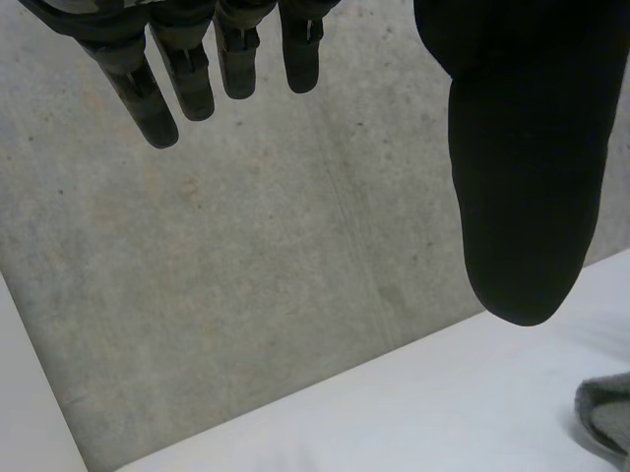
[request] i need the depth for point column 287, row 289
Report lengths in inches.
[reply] 27.5
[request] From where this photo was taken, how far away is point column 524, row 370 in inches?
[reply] 21.4
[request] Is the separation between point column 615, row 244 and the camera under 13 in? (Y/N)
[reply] N.
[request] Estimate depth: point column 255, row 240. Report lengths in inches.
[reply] 26.9
